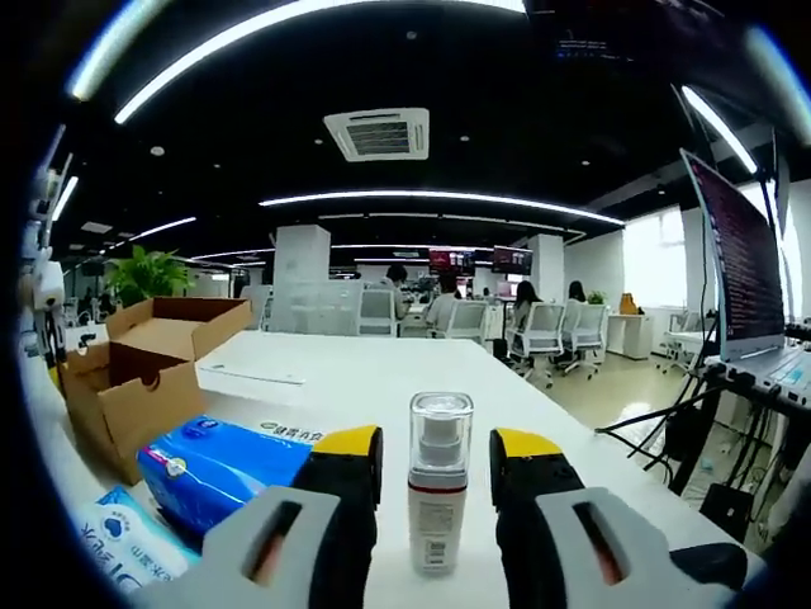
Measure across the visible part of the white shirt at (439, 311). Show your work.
True span ~ 35.8 cm
Edge pixels: (435, 326), (446, 294)
Apparent span = sqrt((446 - 435)**2 + (326 - 294)**2) = 34 px
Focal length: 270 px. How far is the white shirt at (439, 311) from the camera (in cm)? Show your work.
Distance from the camera = focal length * true span / apparent span = 270 * 35.8 / 34 = 284.3 cm
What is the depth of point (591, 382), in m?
2.701
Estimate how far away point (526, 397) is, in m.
0.426
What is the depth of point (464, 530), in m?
0.145
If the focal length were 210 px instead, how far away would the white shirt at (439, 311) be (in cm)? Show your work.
Distance from the camera = focal length * true span / apparent span = 210 * 35.8 / 34 = 221.1 cm
